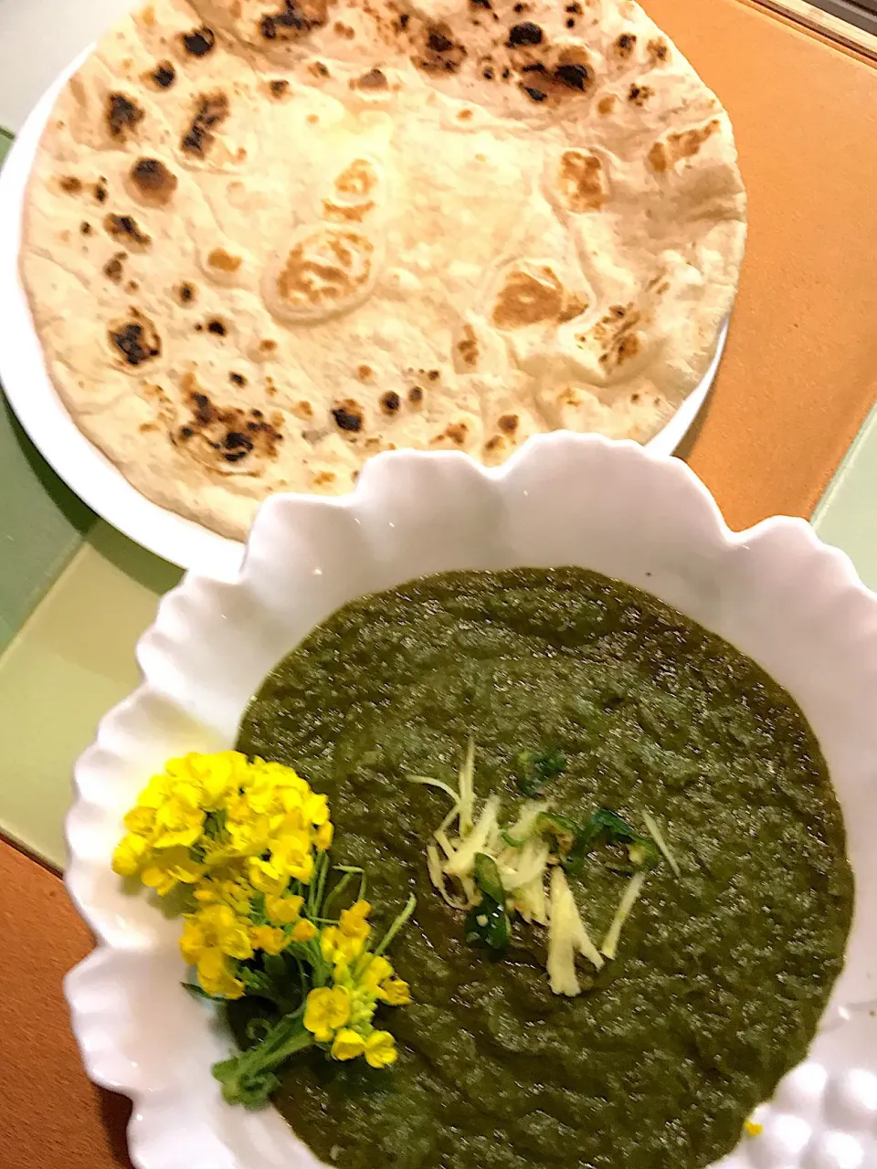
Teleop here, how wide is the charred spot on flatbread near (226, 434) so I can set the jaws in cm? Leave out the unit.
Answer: 2.0
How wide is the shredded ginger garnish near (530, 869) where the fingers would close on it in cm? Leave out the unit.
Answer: 4.9
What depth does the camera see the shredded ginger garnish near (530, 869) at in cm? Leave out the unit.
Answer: 35.6
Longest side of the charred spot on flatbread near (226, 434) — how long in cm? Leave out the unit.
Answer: 2.9
